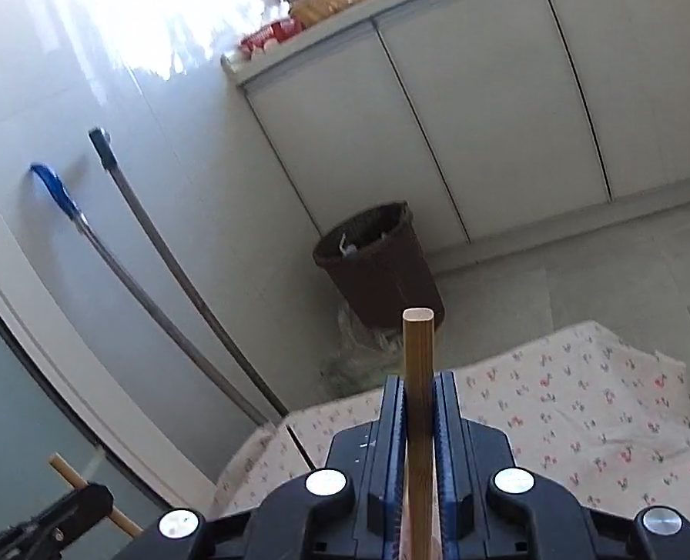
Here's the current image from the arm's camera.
Input: Between pixel <400, 335> and the cloth @ <583, 405>, which is further from where the shot was taken?
1: pixel <400, 335>
2: the cloth @ <583, 405>
Output: 1: pixel <400, 335>
Input: Out of pixel <520, 457> and pixel <505, 215>, which is closer in?
1: pixel <520, 457>
2: pixel <505, 215>
Output: 1: pixel <520, 457>
Input: Between the cloth @ <583, 405> and pixel <366, 293>, what's the distance?
1: 68.8 centimeters
2: 100.8 centimeters
3: 147.6 centimeters
Output: 1: 68.8 centimeters
Input: What distance is there between pixel <486, 45> and pixel <400, 335>?
1: 45.4 centimeters
2: 70.5 centimeters
Output: 2: 70.5 centimeters
